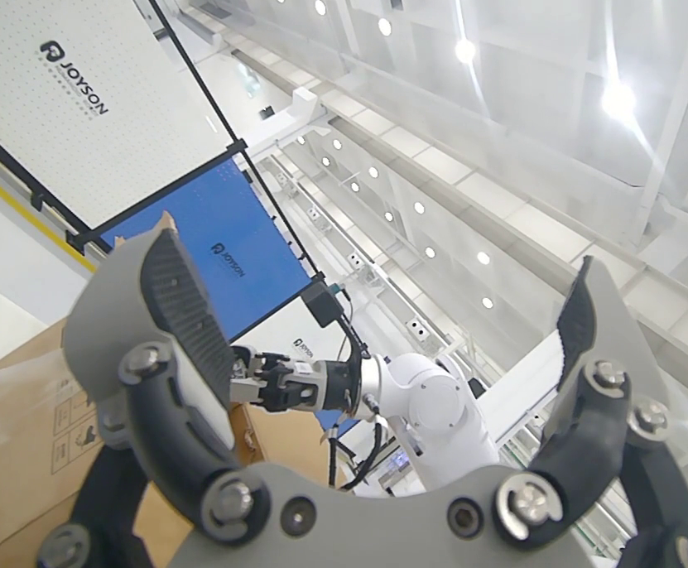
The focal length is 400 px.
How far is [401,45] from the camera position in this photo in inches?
293.96

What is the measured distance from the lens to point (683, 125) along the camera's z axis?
4.434 meters

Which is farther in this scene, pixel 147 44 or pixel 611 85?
pixel 611 85

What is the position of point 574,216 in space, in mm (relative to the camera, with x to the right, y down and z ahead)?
(4290, -1230, 6918)

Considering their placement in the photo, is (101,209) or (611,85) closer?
(101,209)

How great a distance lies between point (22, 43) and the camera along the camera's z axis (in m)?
1.764

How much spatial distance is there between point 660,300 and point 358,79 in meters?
7.732

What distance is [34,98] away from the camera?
6.338 feet

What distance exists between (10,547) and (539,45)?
699.3 centimetres

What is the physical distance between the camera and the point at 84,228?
2479 mm

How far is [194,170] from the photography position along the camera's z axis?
253.2cm

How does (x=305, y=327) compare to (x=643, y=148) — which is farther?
(x=643, y=148)

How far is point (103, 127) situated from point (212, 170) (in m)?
0.641

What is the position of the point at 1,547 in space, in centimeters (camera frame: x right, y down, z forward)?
(-26.1, 20.1, 32.2)

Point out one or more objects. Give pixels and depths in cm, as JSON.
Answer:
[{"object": "ceiling", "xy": [507, 7], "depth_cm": 524.6}]

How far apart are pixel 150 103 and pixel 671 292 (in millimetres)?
7690

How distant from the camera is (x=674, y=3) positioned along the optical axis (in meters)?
3.592

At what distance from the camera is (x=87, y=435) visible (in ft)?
1.149
